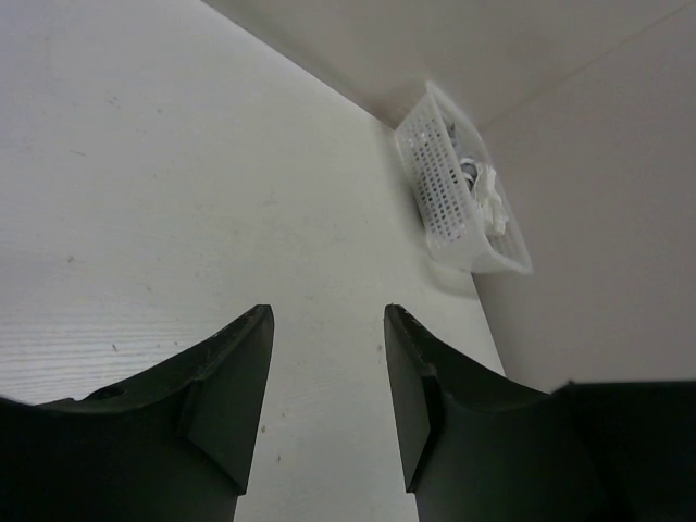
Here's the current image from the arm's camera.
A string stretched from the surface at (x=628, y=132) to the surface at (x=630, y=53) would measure 0.141 metres.
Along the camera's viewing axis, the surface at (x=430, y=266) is 0.699 metres out.
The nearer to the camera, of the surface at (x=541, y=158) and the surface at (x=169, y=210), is the surface at (x=169, y=210).
